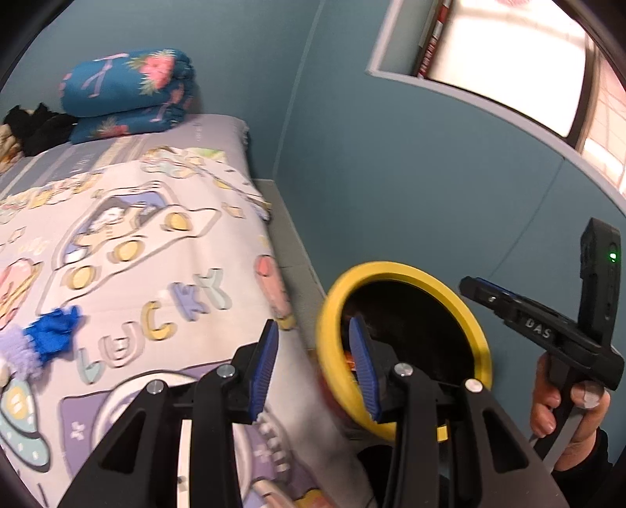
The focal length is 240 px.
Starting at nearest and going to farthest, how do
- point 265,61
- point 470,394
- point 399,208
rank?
point 470,394, point 399,208, point 265,61

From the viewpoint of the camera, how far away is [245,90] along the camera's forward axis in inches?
44.84

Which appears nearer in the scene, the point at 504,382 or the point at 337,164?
the point at 504,382

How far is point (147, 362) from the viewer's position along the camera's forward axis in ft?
0.622

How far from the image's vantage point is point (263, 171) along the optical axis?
5.270 feet

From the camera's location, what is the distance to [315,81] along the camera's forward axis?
0.982 meters

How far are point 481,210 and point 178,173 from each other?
0.632 m

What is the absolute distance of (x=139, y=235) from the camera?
30.0 cm

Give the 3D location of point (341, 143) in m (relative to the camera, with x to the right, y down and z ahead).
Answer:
(0.108, -0.460, 0.821)

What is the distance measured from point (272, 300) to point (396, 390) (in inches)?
11.23

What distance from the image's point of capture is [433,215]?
494 mm

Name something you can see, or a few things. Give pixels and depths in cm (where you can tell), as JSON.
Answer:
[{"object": "cartoon cover", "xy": [164, 242], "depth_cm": 30.6}, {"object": "bin", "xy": [407, 271], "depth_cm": 36.8}, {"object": "crumpled blue scrap", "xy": [54, 332]}]

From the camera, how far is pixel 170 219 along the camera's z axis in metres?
0.339

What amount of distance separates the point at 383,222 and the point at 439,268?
0.756 feet

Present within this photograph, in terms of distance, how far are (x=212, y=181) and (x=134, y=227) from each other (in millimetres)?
246

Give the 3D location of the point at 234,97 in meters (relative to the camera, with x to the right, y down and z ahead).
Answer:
(-0.480, -1.026, 1.142)

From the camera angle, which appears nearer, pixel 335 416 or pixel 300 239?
pixel 335 416

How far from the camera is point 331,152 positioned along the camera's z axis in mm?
893
